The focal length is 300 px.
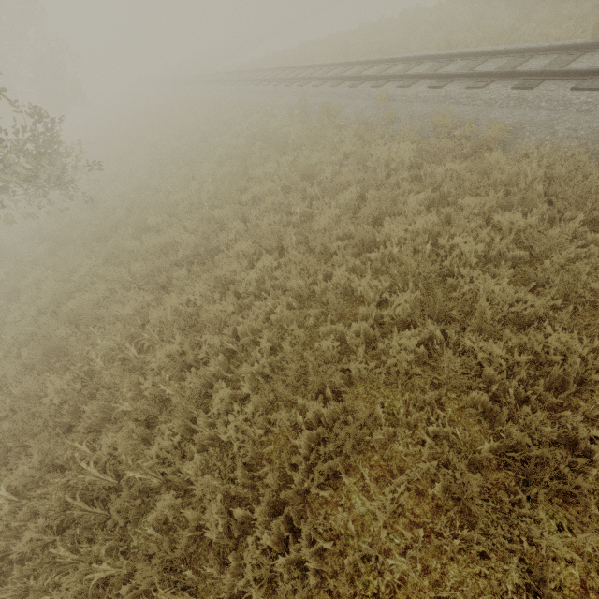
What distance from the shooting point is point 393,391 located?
12.8 feet

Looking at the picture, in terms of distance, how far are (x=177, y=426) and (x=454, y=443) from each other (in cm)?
353

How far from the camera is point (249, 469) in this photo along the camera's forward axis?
3789mm

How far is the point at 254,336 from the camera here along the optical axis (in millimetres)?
4707

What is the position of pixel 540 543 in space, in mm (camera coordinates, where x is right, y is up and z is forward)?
(2016, -2040, 2506)

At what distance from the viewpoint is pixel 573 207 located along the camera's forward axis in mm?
4656

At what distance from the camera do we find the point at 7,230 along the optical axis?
1344 cm

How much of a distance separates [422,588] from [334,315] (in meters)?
3.24

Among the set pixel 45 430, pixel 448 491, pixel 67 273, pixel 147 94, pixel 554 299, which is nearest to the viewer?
pixel 448 491

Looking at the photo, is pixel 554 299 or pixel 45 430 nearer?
pixel 554 299

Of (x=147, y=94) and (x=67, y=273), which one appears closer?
(x=67, y=273)

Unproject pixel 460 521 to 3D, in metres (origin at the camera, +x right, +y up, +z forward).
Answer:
(1.55, -2.14, 2.88)

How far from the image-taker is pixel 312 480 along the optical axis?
3.49 m

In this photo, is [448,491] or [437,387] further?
[437,387]

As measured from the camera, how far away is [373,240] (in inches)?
216

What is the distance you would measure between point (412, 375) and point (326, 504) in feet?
6.06

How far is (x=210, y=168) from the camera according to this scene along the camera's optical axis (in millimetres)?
10820

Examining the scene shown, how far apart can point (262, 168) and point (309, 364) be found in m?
6.96

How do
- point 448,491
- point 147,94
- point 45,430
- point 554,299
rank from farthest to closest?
point 147,94 > point 45,430 > point 554,299 > point 448,491

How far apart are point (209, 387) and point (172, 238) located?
4.50m

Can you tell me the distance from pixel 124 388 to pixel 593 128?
366 inches

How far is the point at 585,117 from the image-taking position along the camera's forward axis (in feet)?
18.8

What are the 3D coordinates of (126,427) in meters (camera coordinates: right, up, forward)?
(-2.53, -1.87, 4.39)
